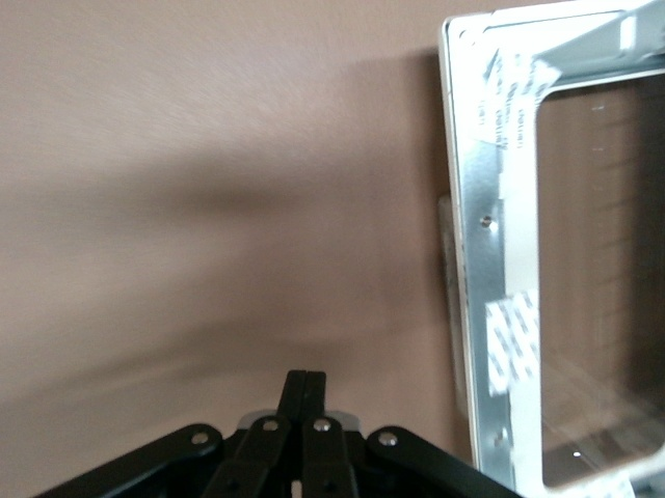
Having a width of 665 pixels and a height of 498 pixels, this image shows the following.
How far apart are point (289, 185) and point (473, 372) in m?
0.128

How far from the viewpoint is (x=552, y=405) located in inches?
10.41

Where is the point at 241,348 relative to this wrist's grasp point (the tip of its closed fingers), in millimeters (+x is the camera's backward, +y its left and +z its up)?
(-43, 38, 4)

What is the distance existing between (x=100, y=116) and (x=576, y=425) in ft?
1.102

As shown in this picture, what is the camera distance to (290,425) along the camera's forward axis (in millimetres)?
111

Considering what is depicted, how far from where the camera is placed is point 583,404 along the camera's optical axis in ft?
0.892

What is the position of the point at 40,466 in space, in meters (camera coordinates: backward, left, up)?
(-0.185, 0.138, -0.101)

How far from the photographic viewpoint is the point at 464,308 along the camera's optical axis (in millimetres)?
190

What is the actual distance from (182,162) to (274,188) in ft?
0.135

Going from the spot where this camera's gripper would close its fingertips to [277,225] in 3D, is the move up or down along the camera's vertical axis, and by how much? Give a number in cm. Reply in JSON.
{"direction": "up", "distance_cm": 6.5}

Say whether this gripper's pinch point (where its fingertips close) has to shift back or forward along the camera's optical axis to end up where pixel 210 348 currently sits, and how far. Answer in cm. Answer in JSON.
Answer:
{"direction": "forward", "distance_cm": 3.9}

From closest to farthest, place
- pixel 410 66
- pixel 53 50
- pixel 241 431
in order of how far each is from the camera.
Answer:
pixel 241 431 → pixel 53 50 → pixel 410 66

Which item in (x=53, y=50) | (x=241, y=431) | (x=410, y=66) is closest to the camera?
(x=241, y=431)

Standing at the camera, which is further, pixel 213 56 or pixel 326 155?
pixel 326 155

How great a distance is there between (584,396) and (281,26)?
0.962 feet

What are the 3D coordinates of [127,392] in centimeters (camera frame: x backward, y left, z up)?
(-18.8, 9.9, -6.8)

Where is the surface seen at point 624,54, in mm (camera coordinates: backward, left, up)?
(-176, -128, 87)

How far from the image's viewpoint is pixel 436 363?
23.2 centimetres

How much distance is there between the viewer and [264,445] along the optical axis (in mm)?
98

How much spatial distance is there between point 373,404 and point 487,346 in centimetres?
7.4

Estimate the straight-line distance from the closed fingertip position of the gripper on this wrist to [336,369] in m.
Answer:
0.062

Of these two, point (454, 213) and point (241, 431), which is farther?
point (454, 213)

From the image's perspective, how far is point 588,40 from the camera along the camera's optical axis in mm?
170

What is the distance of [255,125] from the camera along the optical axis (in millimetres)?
177

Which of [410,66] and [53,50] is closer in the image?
[53,50]

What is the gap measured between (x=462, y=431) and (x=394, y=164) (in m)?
0.172

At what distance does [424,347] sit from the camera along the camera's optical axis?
0.227m
